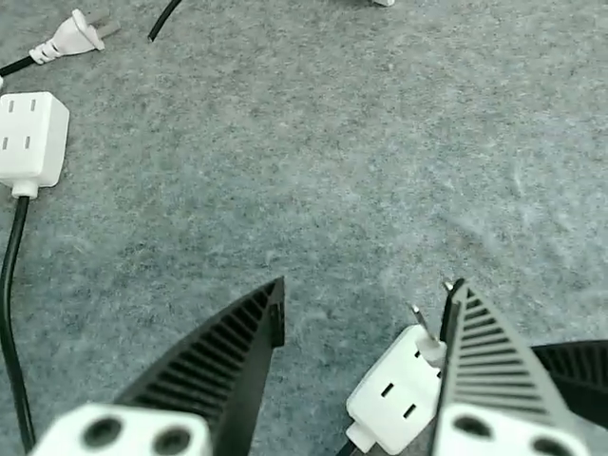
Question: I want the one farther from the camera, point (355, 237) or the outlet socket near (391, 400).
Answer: point (355, 237)

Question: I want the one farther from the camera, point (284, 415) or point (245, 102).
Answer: point (245, 102)

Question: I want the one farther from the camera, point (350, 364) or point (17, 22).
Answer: point (17, 22)

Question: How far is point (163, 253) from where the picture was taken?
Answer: 21.7 centimetres

